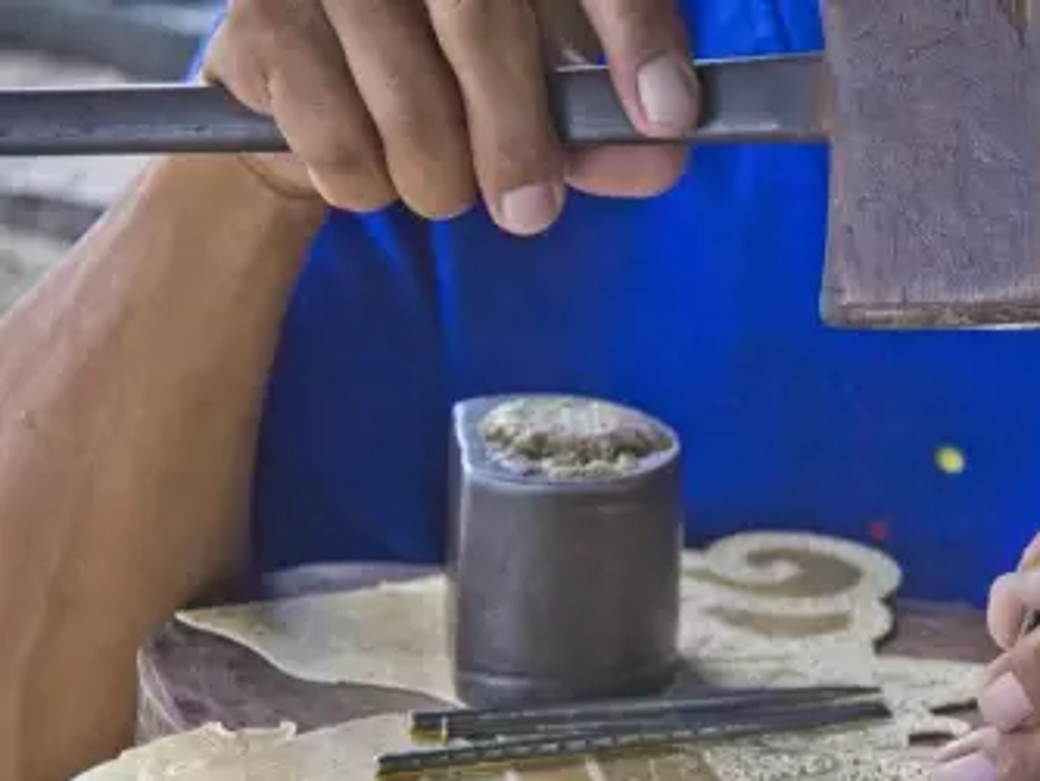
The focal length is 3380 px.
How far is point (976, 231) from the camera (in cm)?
82.6
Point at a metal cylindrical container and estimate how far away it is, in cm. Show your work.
Location: (562, 549)
Edges: (558, 396), (562, 698)
Span in the image = sqrt((562 - 558)^2 + (698 - 396)^2) = 302 px
True span: about 8.9 cm
Distance from the camera = focal length * true span / span in the image = 3380 * 8.9 / 302 = 99.6 cm
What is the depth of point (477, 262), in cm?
120.6
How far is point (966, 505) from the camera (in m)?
1.172
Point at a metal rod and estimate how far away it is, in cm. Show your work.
Location: (608, 742)
Edges: (378, 766), (882, 710)
Span in the image = sqrt((882 - 378)^2 + (766 - 710)^2) = 507 px
True span: about 14.3 cm
Distance from the camera = focal length * true span / span in the image = 3380 * 14.3 / 507 = 95.3 cm
